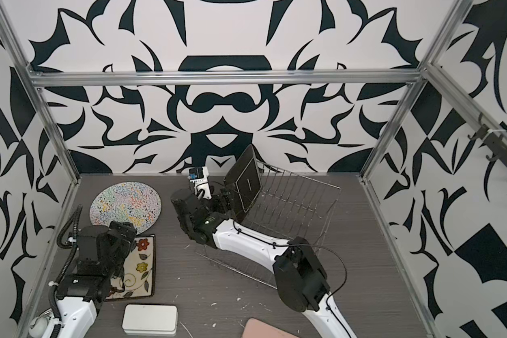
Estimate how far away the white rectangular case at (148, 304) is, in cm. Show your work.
Endpoints: (122, 306), (175, 303)
Physical size: about 14.5 cm
Size in the image = sqrt((175 - 122)^2 + (306 - 303)^2) = 53 px
Focal length: about 310 px
Depth = focal length * physical size / size in the image = 310 * 14.5 / 53 = 84.8 cm
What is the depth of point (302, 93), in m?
1.029
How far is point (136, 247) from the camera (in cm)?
98.8
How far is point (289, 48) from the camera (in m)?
0.910
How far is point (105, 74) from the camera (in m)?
0.966
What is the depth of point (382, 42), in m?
0.902
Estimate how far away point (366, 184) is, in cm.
128.4
